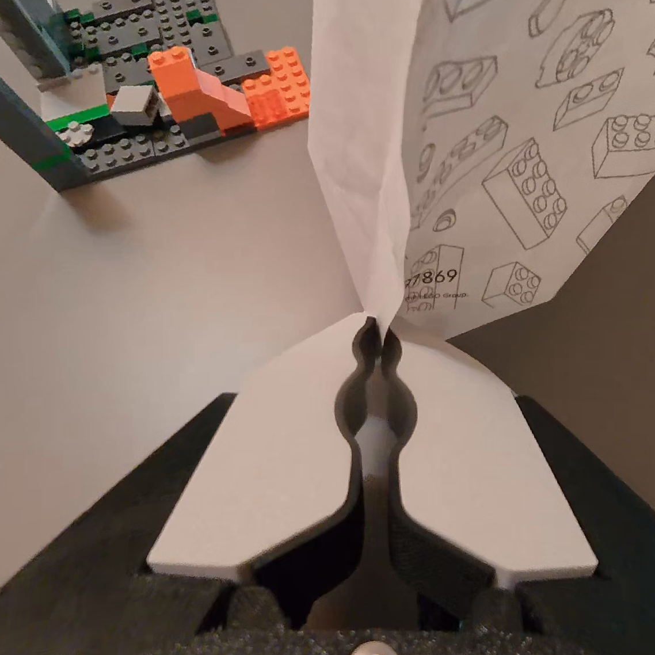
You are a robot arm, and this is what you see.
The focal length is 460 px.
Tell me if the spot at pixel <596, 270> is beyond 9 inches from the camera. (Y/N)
N
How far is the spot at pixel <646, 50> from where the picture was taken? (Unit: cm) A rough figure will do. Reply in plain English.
The estimated depth of the spot at pixel <646, 50> from the camera is 8 centimeters.
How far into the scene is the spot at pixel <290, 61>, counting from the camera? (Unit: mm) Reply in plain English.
The spot at pixel <290, 61> lies at roughly 248 millimeters from the camera.
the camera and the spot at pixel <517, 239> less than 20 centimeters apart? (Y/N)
Y
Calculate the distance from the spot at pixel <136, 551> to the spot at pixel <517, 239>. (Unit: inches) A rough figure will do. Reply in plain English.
A straight line from the spot at pixel <136, 551> to the spot at pixel <517, 239> would be 4 inches long.
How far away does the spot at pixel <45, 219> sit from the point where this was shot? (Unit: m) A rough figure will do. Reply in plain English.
The camera is separated from the spot at pixel <45, 219> by 0.23 meters.
